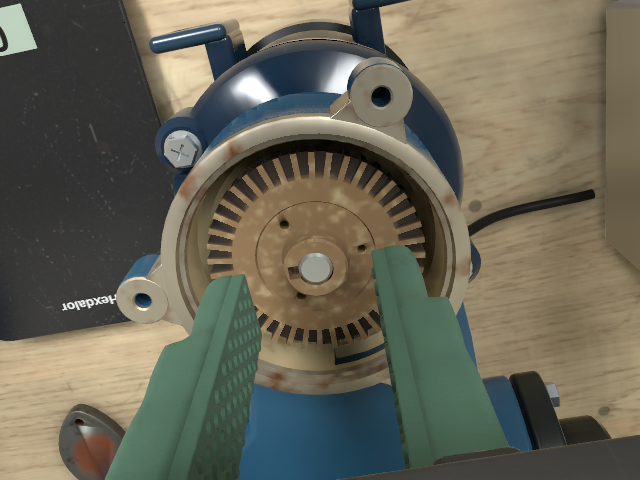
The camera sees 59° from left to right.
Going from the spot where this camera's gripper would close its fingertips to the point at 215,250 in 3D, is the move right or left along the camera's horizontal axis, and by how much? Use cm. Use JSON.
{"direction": "left", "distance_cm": 3.1}

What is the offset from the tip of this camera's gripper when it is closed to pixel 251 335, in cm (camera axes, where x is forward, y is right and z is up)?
(-1.1, -1.6, -0.9)

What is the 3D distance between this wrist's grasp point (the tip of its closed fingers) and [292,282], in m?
0.018

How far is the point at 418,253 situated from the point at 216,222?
0.062m

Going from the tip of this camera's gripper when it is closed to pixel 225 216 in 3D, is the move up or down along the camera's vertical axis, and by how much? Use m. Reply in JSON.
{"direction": "up", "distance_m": 0.021}

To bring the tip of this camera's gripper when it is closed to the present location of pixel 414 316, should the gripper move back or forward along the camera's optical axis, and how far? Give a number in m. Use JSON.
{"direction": "back", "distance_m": 0.040}

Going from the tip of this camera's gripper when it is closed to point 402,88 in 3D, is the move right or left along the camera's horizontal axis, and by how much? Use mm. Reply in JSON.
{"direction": "right", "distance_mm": 22}

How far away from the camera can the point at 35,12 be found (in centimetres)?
31.6

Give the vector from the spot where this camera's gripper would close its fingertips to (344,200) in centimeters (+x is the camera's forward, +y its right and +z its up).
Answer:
(1.3, 0.9, 2.6)

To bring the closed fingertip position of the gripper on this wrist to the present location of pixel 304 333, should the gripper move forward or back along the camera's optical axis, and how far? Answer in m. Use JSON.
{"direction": "forward", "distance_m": 0.032}

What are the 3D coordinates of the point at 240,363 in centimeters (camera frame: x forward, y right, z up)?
(12.8, -1.8, -2.8)

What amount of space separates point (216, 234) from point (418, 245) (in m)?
0.061

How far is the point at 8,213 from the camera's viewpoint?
14.37 inches

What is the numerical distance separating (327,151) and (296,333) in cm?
6.3

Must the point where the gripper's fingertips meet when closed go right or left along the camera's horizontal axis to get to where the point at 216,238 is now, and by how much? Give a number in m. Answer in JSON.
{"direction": "left", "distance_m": 0.030}

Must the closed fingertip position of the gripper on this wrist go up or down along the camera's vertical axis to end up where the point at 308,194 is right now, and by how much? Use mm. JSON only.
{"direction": "up", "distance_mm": 27}

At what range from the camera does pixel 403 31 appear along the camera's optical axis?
336 mm

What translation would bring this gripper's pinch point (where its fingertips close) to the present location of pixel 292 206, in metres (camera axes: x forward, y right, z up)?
(0.015, -0.007, 0.024)

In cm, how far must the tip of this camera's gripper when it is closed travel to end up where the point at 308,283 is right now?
1.7

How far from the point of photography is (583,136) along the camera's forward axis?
360 millimetres
